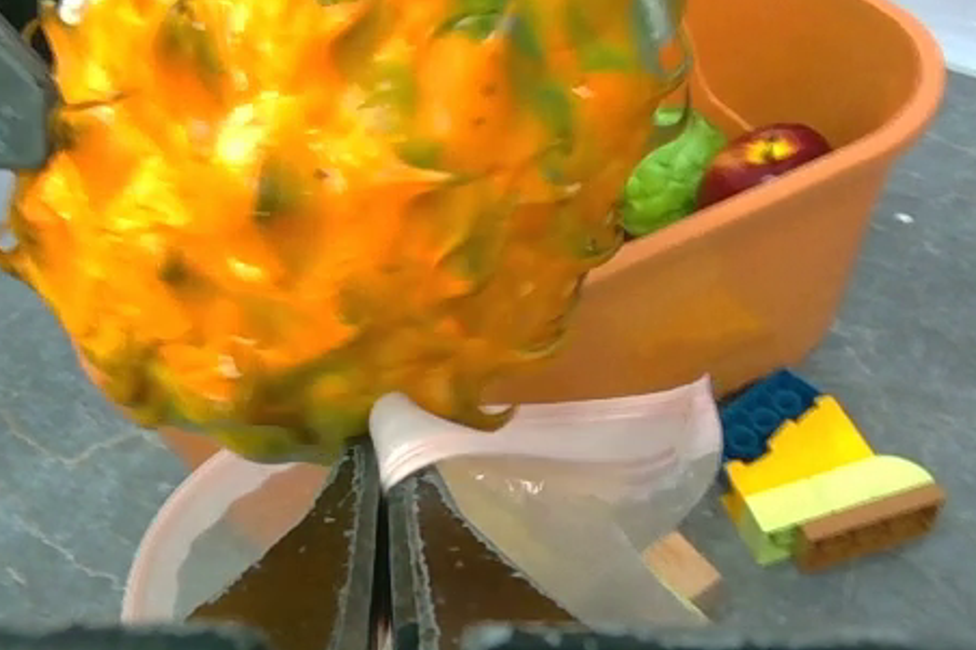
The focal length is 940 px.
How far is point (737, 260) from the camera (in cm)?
37.5
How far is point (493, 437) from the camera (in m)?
0.144
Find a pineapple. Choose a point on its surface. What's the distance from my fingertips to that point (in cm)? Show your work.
Where the fingertips would meet: at (384, 458), depth ≈ 15.0 cm
Pineapple: at (357, 26), depth ≈ 11.1 cm
Ahead = object depth - fingertip depth = 11.1 - 15.0 = -3.9 cm
Right of the fingertips ≈ -0.3 cm
Down from the fingertips ≈ -5.6 cm
Straight-line distance = √(ahead² + right² + down²) = √((-3.9)² + (-0.3)² + (-5.6)²) = 6.8 cm
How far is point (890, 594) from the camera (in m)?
0.409
